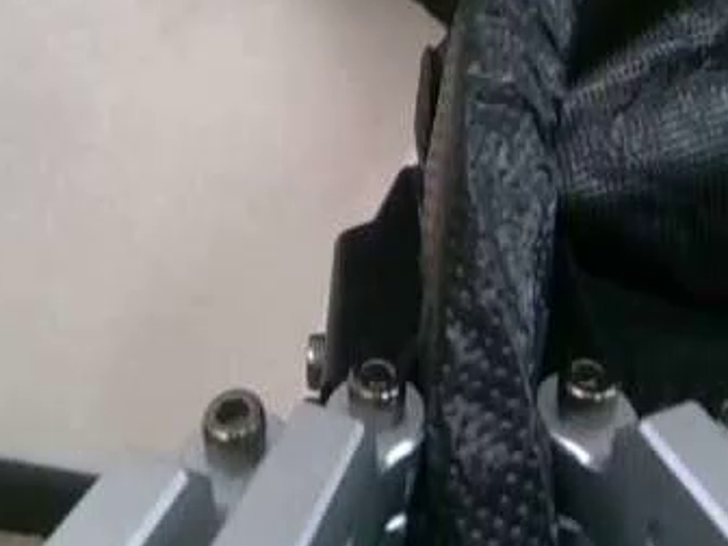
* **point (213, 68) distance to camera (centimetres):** 38.5
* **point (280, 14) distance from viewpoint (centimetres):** 37.7
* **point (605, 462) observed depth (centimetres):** 8.8
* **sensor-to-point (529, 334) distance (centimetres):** 9.3
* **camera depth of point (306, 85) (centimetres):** 40.1
